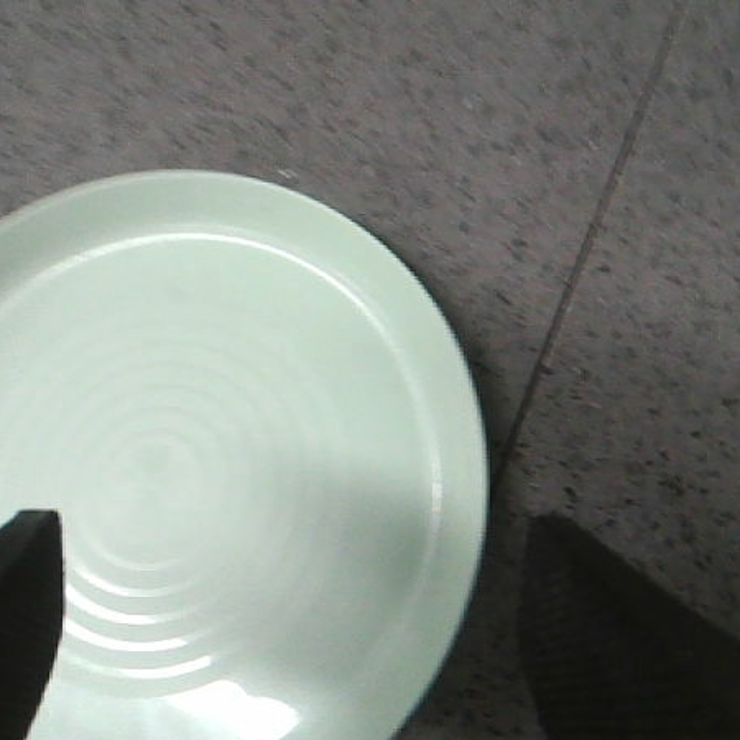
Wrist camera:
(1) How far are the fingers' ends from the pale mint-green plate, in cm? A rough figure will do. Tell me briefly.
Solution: From the end effector fingertips to the pale mint-green plate it is 13 cm.
